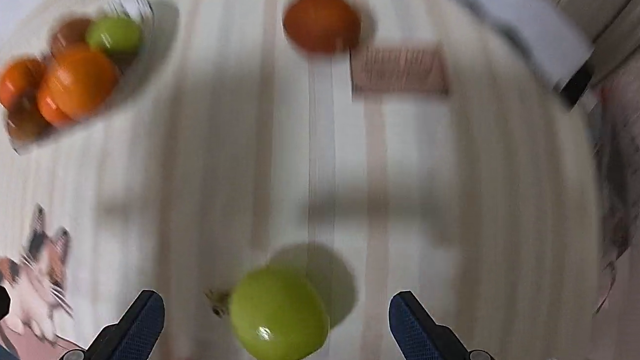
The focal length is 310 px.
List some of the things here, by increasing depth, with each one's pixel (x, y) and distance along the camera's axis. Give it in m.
orange fruit: [80, 78]; 0.197 m
green lime: [108, 34]; 0.209 m
reddish-brown round fruit: [72, 31]; 0.222 m
orange fruit: [46, 105]; 0.230 m

